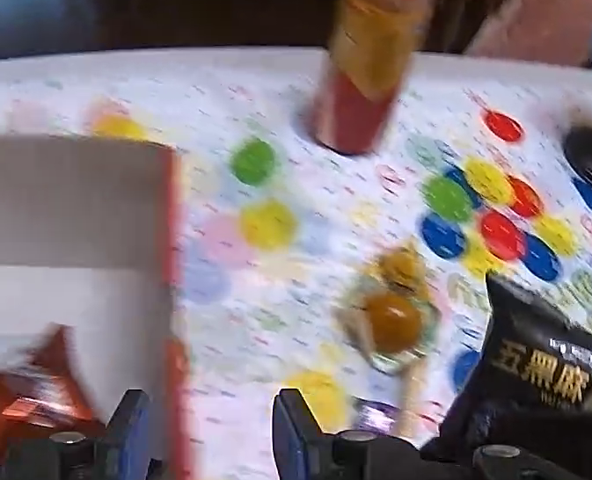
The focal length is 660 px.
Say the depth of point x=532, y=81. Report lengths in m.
0.708m
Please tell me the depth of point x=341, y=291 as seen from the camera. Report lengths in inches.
17.8in
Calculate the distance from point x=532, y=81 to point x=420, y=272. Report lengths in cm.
38.7cm
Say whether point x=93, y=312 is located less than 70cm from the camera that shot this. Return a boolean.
true
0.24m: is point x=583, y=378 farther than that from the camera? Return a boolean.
false
